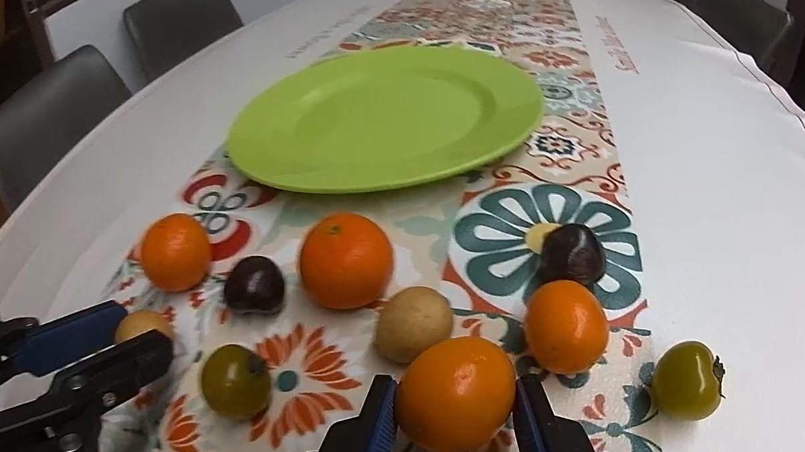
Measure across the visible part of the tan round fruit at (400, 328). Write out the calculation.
True size ≈ 3.0 cm
Edge pixels: (374, 346), (445, 300)
Size in the image = sqrt((445 - 374)^2 + (346 - 300)^2) = 85 px
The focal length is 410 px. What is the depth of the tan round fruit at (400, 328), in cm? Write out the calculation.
Distance from the camera = focal length * true size / size in the image = 410 * 3.0 / 85 = 14.5 cm
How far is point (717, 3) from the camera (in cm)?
58.8
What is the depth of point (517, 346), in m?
0.16
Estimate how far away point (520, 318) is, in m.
0.17
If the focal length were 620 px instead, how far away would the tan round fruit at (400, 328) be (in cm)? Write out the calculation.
Distance from the camera = focal length * true size / size in the image = 620 * 3.0 / 85 = 21.9 cm
